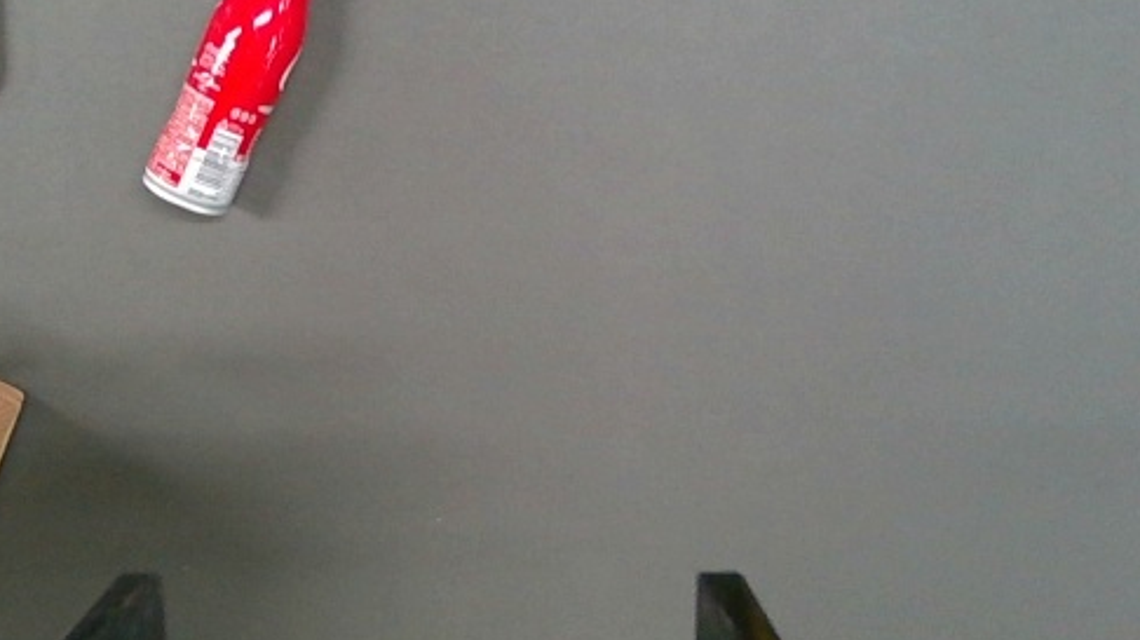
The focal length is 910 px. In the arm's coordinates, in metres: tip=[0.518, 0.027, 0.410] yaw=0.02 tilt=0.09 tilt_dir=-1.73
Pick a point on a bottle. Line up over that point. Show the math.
Bottle: pixel (249, 45)
Going straight down, the gripper lands at: (474, 221)
Error right in the picture ≈ -0.122 m
Error up in the picture ≈ 0.108 m
Picture right, in the arm's axes = (cos(yaw), sin(yaw)) = (cos(0.02), sin(0.02)) = (1.000, 0.020)
Picture up, in the arm's axes = (-sin(yaw), cos(yaw)) = (-0.020, 1.000)
Move = error right × picture right + error up × picture up = -0.122 × (1.000, 0.020) + 0.108 × (-0.020, 1.000) = (-0.124, 0.106) m
Target = tip + move = (0.518, 0.027) + (-0.124, 0.106) = (0.394, 0.133) m
Length of the move = √((-0.124)² + 0.106²) = 0.163 m
Lined up to begin with (within 0.02 m)? 0.163 ≥ 0.02, so no
